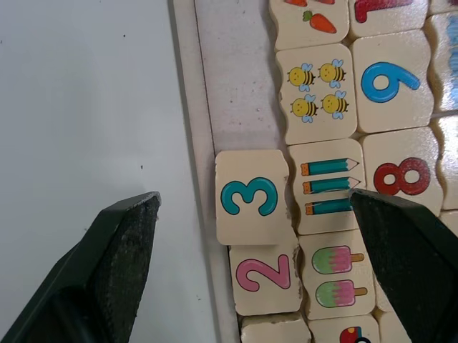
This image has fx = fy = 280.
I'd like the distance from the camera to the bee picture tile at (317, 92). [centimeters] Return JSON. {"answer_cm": 10.6}
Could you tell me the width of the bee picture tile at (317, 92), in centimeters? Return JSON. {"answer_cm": 2.8}
